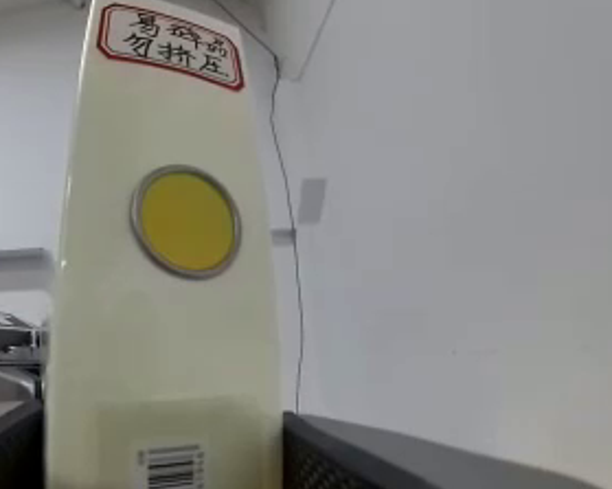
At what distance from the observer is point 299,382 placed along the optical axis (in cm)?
130.8

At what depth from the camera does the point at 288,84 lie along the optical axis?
1.50 metres

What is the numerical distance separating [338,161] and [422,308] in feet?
1.92

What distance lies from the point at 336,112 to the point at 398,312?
2.276ft

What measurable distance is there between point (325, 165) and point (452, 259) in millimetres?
657

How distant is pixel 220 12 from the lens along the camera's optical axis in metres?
1.60

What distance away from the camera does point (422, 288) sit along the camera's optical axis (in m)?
0.91

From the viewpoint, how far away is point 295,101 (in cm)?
147.7

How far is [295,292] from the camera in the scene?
138.1 cm

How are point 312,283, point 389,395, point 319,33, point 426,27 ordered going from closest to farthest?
point 426,27 → point 389,395 → point 319,33 → point 312,283

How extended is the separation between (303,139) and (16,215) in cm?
126.7

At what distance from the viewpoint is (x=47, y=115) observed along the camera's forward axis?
1.10m

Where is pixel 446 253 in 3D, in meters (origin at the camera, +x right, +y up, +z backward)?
(0.334, -0.021, -0.841)

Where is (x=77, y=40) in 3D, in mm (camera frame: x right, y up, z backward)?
(-1064, 1092, -1247)

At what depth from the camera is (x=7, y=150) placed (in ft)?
3.27

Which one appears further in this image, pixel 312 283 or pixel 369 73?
pixel 312 283

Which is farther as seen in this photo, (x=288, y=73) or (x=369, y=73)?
(x=288, y=73)

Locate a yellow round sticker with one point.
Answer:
[185,224]
